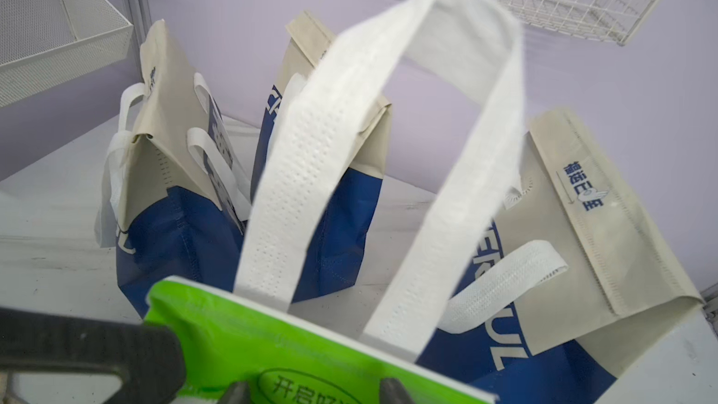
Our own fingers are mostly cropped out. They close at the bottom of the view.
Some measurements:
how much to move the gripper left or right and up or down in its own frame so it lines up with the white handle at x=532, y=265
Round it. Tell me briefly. You'd move 15cm right and 3cm down.
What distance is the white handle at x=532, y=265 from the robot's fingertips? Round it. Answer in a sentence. Measured from the fingertips, the white handle at x=532, y=265 is 19cm away.
